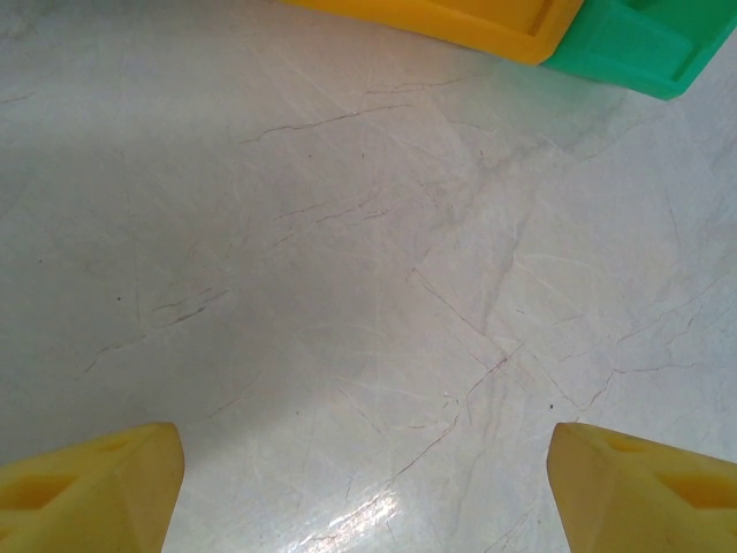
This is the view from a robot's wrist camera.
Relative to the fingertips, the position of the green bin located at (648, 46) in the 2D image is higher.
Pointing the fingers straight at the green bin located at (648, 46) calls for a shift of 13.3 cm right and 7.8 cm up.
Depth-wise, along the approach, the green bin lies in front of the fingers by 16.6 cm.
